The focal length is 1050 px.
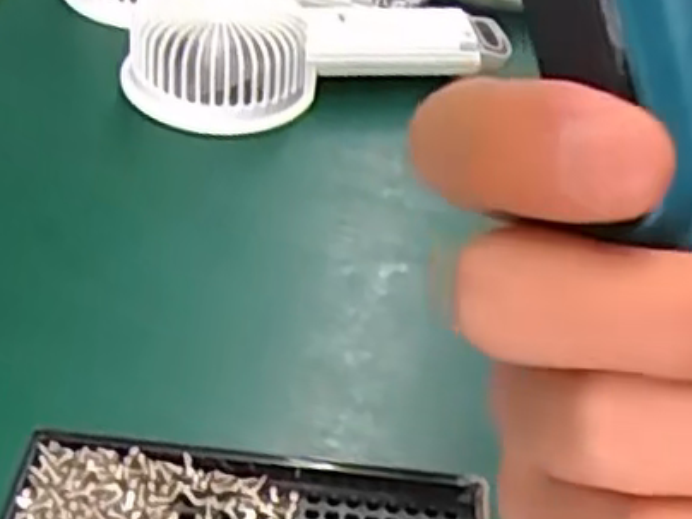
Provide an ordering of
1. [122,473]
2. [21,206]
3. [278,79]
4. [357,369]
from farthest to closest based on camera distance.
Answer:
1. [278,79]
2. [21,206]
3. [357,369]
4. [122,473]

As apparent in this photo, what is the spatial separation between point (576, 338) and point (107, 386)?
0.255 m

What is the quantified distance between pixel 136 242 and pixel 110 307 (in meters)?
0.037

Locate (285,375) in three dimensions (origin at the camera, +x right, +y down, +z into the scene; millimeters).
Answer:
(-22, 42, 374)

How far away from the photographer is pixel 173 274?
1.359 feet

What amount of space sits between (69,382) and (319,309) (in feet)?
0.312

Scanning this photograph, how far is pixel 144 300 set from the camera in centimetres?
40.4

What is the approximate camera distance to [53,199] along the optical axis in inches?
17.38

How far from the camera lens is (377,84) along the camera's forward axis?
1.684 feet

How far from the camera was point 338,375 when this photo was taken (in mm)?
377

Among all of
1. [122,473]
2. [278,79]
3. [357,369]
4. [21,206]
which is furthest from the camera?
[278,79]

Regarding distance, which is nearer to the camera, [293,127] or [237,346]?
[237,346]

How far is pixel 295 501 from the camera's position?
1.038ft

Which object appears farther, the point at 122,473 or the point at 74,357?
the point at 74,357

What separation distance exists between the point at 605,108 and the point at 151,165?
0.350m

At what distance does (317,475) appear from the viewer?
1.055 ft

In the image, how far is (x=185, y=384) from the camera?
0.367 meters

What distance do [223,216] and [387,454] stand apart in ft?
0.458

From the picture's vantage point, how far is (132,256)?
42.1 cm

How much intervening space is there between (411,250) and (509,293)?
28.5cm

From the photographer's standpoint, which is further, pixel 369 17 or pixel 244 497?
pixel 369 17

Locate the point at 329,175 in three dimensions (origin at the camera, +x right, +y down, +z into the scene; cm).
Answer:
(-0.7, -3.6, 46.3)

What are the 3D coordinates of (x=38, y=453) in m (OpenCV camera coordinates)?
(-0.091, 0.057, 0.313)
